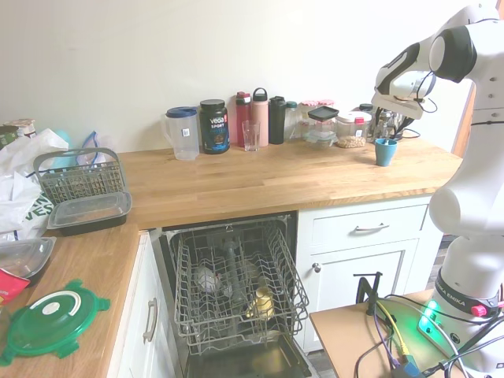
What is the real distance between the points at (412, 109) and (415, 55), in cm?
36.8
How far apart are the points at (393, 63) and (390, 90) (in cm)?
10.0
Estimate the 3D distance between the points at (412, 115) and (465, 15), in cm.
52.9
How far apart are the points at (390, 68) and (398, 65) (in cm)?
5.1
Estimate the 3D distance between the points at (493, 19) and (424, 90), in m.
0.34
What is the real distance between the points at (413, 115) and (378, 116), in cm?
13.4
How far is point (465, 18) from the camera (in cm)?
67.8
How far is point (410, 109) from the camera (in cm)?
116.9
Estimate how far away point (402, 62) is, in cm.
88.0
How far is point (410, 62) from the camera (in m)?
0.85
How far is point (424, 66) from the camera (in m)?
0.83
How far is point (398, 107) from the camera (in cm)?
118.7
